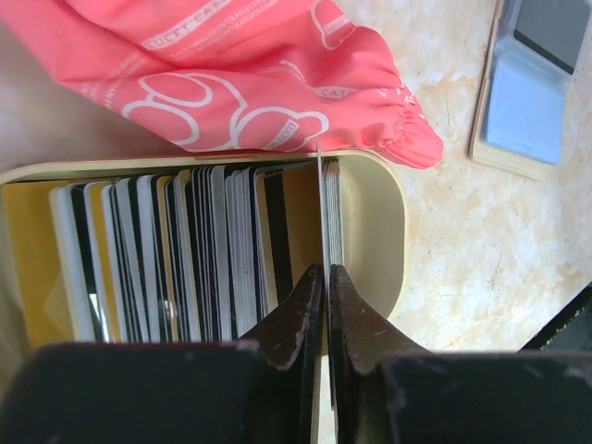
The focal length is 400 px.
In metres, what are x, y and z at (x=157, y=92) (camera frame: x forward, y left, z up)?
(0.139, 0.047, 0.044)

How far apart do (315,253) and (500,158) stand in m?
0.19

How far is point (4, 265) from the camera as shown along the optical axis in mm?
162

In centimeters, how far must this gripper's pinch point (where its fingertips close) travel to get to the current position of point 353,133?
5.3

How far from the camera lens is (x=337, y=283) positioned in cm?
12.0

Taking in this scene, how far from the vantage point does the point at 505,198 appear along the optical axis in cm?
31.0

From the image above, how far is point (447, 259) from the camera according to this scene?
28.9 centimetres

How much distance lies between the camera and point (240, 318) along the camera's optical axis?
183 millimetres

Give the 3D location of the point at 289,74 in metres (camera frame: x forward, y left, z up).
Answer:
(0.152, 0.002, 0.056)

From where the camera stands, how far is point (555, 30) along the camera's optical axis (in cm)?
28.3

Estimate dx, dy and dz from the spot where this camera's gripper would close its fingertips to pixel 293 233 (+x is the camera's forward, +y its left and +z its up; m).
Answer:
(0.038, 0.012, 0.014)

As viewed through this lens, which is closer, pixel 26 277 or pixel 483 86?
pixel 26 277

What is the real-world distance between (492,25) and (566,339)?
0.32 meters

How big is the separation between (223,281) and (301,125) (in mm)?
78

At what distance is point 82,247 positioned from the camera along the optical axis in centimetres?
15.2

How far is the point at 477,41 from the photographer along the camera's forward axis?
26.8 cm

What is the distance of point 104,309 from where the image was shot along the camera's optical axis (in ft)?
0.52

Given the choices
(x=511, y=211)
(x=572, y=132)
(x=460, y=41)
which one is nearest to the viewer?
(x=460, y=41)

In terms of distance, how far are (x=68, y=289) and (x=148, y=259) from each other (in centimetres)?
2.9

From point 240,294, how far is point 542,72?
28.4 centimetres

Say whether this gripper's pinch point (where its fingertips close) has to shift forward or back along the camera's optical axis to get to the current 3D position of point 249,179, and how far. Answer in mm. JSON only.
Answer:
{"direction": "forward", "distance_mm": 28}

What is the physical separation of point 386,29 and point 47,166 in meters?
0.19

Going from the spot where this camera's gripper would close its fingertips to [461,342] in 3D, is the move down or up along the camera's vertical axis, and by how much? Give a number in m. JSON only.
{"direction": "down", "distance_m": 0.079}

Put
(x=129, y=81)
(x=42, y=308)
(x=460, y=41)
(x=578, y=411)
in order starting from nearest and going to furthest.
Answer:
(x=578, y=411), (x=129, y=81), (x=42, y=308), (x=460, y=41)

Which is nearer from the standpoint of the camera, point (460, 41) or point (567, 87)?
point (460, 41)

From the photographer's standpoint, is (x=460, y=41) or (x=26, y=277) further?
(x=460, y=41)

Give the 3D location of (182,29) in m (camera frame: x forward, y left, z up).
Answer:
(0.142, 0.039, 0.067)
